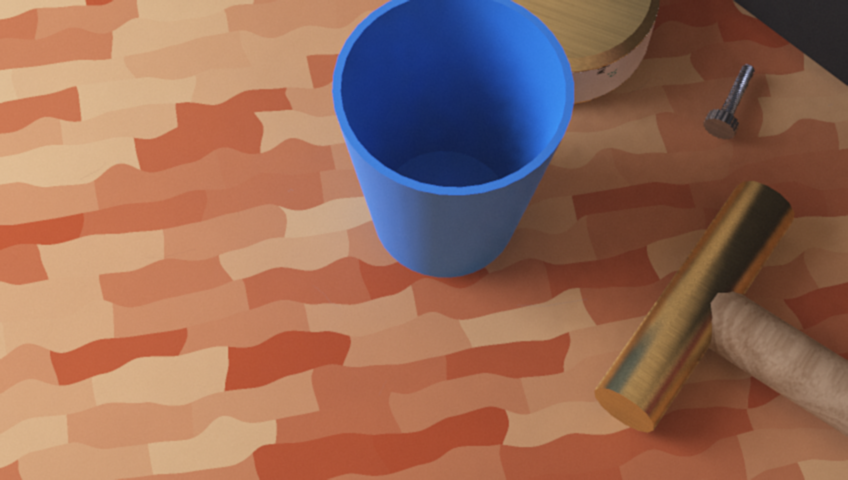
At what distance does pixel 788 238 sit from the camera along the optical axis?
57.5 cm

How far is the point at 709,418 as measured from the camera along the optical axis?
0.541m

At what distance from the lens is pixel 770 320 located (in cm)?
53.3

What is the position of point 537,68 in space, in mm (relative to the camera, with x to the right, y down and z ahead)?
(42, -64, 510)

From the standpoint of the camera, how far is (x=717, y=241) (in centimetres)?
54.6

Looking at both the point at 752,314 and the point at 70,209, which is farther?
the point at 70,209

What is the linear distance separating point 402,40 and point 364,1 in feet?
0.363

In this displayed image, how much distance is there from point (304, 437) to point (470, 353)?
7.4 cm

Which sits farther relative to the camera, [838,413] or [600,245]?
[600,245]

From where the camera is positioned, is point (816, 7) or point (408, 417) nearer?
point (408, 417)

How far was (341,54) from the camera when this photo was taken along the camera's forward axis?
491mm

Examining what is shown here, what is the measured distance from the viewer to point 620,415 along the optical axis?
1.754ft

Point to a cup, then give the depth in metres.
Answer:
(451, 124), 0.569 metres

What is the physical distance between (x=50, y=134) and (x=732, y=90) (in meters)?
0.295

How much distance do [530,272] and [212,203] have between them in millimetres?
136

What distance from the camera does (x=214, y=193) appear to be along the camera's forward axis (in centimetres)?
57.9

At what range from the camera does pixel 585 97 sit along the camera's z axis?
593mm

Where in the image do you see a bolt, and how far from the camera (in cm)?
[725, 116], 58.3 cm

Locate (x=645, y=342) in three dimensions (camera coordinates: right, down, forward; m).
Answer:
(0.085, 0.039, 0.528)
